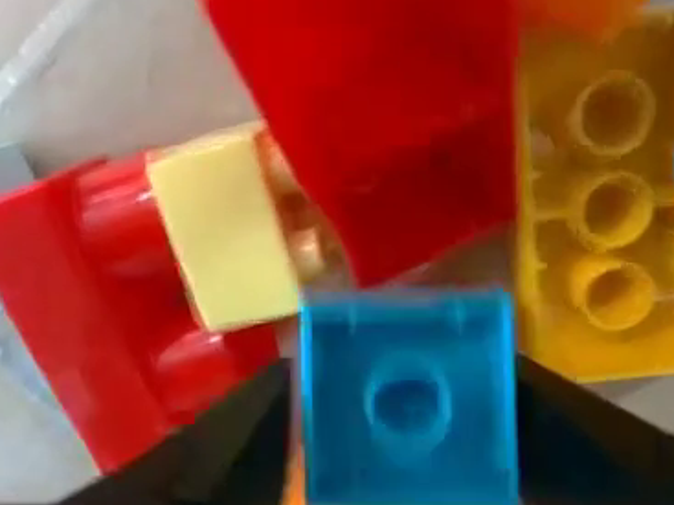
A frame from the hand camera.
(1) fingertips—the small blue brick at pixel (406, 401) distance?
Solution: Distance from the claw tips to the small blue brick at pixel (406, 401) is estimated at 23 millimetres.
